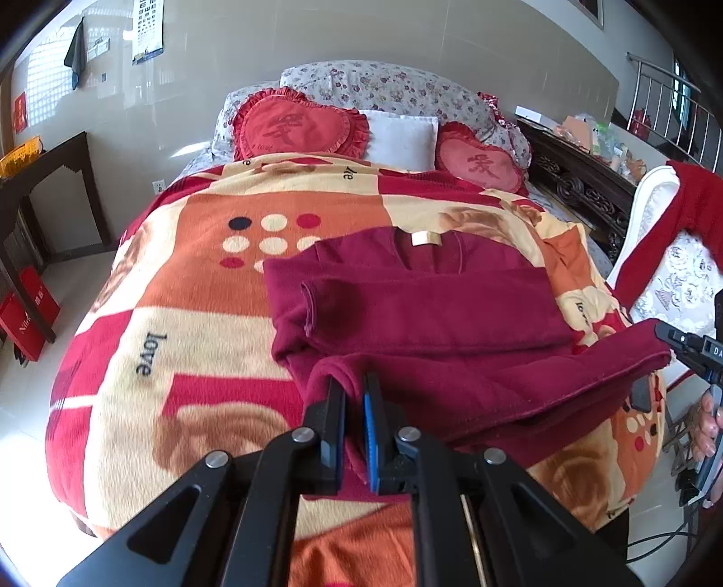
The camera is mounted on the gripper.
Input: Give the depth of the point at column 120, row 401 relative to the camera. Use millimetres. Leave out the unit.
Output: 190
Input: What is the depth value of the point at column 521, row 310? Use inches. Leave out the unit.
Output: 12.6
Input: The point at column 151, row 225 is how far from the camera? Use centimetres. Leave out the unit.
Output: 37.7
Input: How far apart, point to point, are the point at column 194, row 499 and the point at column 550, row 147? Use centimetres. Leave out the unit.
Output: 162.0
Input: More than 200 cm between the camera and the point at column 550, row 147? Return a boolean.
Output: False
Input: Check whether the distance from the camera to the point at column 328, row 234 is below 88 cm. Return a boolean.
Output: True
